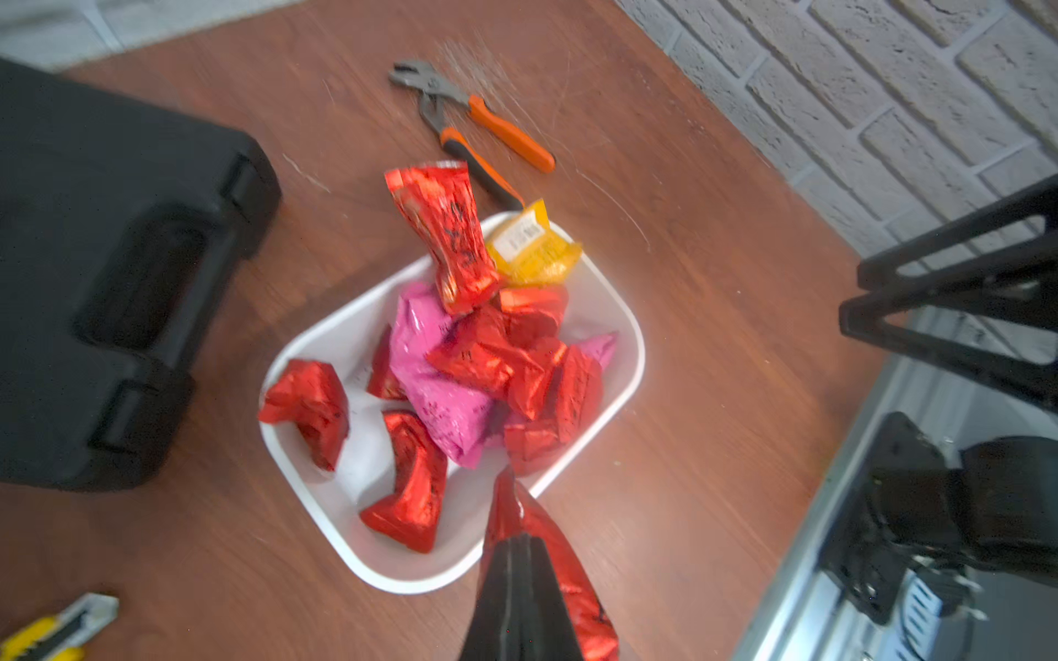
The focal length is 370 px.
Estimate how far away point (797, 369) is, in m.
0.396
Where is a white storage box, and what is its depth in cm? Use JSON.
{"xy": [339, 342], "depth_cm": 24.6}
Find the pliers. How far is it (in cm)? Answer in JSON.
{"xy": [413, 74], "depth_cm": 39.6}
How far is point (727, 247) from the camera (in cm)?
42.7
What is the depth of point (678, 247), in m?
0.410
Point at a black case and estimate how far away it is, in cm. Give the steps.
Location: (141, 194)
Endpoints: (140, 102), (140, 483)
Size in pixels = 483 - 102 = 381 px
Physical size ~ 24.0 cm
Depth = focal length * physical size / size in pixels = 370 * 24.0 / 381 = 23.3 cm
